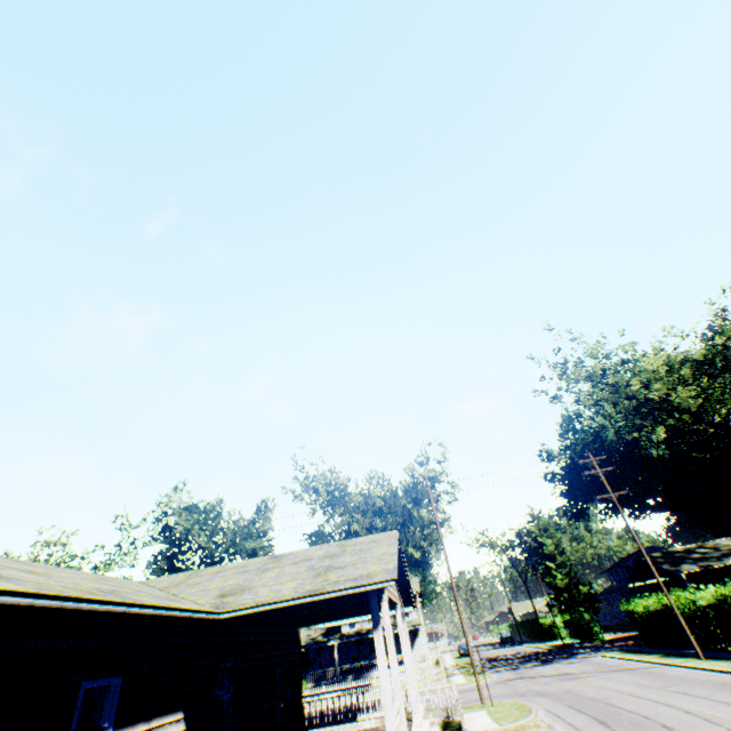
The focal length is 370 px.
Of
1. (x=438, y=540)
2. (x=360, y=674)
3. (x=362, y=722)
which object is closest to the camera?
(x=362, y=722)

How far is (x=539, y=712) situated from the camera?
15625 mm

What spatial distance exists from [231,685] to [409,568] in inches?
2350

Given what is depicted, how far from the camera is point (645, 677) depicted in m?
18.4

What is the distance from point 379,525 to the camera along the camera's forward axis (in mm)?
74438

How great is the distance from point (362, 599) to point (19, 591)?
30.5 ft

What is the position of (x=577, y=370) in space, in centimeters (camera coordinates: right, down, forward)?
(2018, 49, 3481)

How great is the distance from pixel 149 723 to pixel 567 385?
43.1 metres

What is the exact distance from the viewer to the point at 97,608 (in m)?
5.63

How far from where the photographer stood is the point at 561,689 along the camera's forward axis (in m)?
19.3

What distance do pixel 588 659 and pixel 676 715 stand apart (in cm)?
2092

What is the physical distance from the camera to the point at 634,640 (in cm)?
3516

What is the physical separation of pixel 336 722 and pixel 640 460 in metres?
68.4

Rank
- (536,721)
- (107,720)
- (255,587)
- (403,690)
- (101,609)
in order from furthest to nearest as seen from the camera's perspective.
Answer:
(403,690) > (536,721) > (255,587) > (107,720) > (101,609)

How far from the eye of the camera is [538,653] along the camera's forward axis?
38.8 meters

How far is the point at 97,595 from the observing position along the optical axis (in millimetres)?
5906

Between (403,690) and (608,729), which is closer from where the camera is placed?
(608,729)

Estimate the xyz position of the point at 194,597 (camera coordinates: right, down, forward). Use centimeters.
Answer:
(-492, 669, 1052)

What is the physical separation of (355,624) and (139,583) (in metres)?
42.3

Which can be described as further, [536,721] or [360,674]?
[360,674]

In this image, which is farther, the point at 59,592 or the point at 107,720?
the point at 107,720

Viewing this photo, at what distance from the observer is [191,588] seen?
11750mm

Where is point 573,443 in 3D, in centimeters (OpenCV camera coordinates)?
(4053, 1521, 7106)
